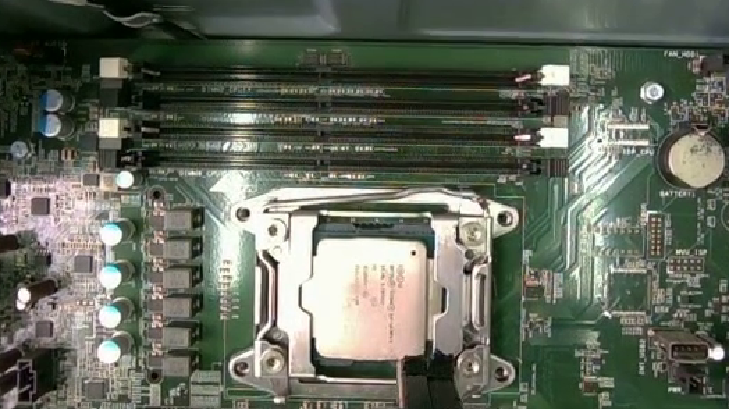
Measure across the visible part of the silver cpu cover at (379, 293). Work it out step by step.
True span: about 8.2 cm
Edge pixels: (257, 290), (490, 296)
Apparent span = sqrt((490 - 257)^2 + (296 - 290)^2) = 233 px
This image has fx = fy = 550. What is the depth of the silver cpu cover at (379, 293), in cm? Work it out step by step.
Depth = focal length * true span / apparent span = 550 * 8.2 / 233 = 19.4 cm
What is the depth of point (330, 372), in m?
0.195
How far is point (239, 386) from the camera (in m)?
0.199
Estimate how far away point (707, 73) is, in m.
0.196
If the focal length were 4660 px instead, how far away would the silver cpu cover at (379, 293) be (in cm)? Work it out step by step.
Depth = focal length * true span / apparent span = 4660 * 8.2 / 233 = 164.0 cm
